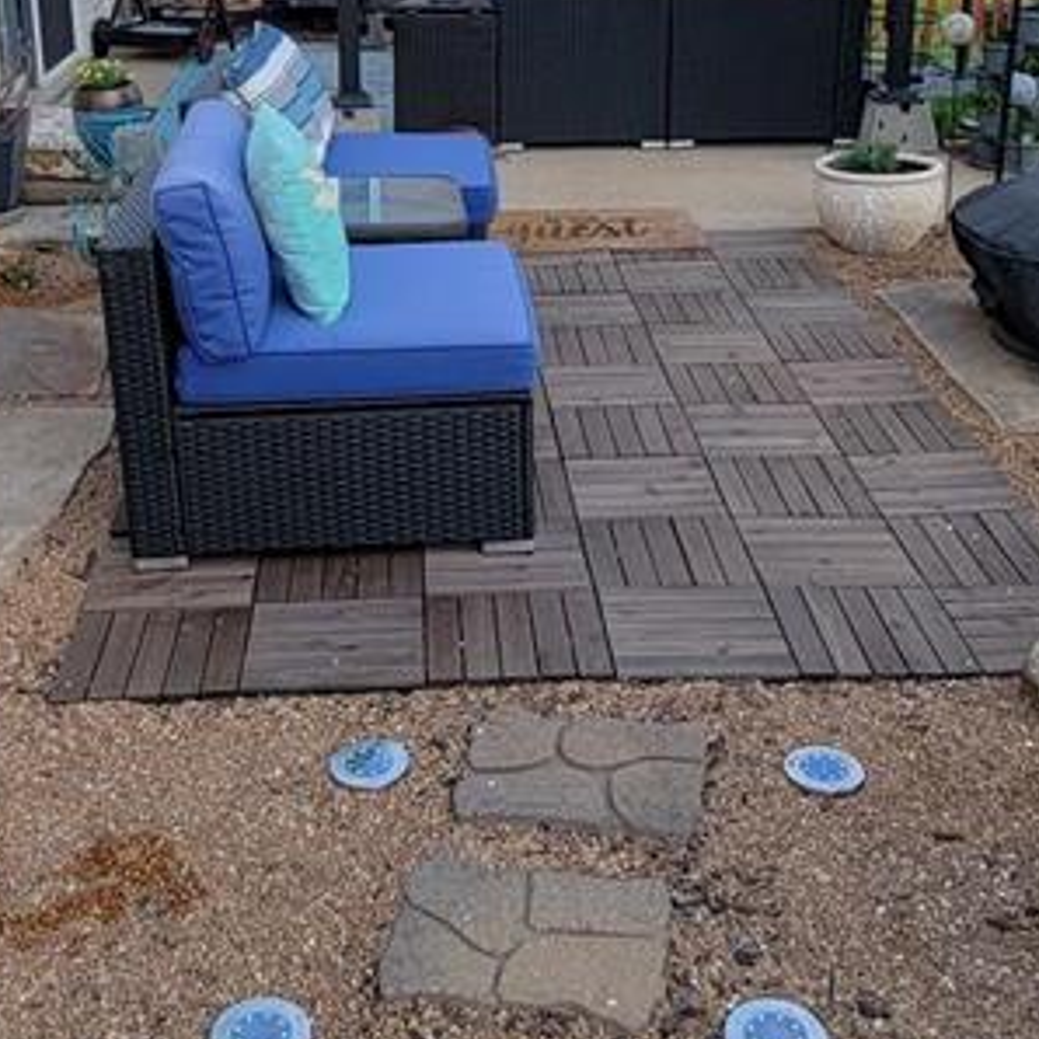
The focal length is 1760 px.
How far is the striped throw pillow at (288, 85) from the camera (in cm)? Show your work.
Endpoints: (232, 54), (335, 122)
Real size ≈ 33.3 cm
Size in the image = √((335 − 232)² + (122 − 54)²) = 123 px
Depth = focal length × real size ÷ size in the image = 1760 × 33.3 ÷ 123 = 476.5 cm
